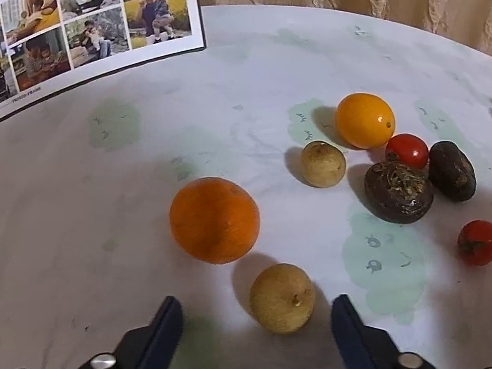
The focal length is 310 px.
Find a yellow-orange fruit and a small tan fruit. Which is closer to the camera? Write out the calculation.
Yellow-orange fruit: pixel (365, 121), depth ≈ 17.4 cm
Small tan fruit: pixel (283, 299), depth ≈ 11.1 cm
Depths: 11.1 < 17.4
Closer to the camera: small tan fruit
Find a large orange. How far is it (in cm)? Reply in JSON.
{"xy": [214, 220], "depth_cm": 12.1}
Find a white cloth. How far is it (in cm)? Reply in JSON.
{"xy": [62, 193], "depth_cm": 16.8}
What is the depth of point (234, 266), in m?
0.143
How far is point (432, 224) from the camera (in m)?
0.161
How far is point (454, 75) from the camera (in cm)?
31.1
